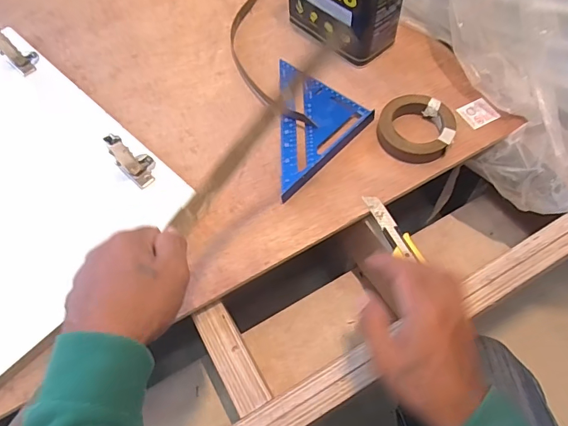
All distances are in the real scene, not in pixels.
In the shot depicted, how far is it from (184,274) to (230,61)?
17.49 inches

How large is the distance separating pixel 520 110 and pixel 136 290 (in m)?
0.551

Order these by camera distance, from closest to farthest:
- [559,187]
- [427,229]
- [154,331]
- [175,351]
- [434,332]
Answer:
[154,331]
[434,332]
[559,187]
[427,229]
[175,351]

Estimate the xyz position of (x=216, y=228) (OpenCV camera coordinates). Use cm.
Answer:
(-8.4, 2.0, 54.8)

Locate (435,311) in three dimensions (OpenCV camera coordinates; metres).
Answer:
(0.126, 0.082, 0.367)

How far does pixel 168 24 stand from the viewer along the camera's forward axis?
72.9 cm

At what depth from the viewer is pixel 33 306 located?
51.4 centimetres

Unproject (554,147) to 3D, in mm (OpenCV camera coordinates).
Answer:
(346, -84, 563)

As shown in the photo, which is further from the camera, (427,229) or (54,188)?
(427,229)

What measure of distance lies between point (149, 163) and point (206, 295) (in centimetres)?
19.3

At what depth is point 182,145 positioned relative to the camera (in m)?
0.616

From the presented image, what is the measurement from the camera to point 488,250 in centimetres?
67.5

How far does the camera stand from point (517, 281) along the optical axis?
0.504 m

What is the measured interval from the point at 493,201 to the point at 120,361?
0.660m

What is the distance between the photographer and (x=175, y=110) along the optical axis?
25.47 inches

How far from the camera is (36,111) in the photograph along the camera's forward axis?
63.3cm

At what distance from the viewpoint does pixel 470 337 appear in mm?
366

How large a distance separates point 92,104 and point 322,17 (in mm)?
357

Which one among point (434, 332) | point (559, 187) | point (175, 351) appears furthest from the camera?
point (175, 351)

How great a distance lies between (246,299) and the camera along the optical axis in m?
0.871

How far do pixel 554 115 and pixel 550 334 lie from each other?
0.404 meters

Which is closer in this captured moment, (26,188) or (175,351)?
(26,188)

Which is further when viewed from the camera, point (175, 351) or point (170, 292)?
point (175, 351)
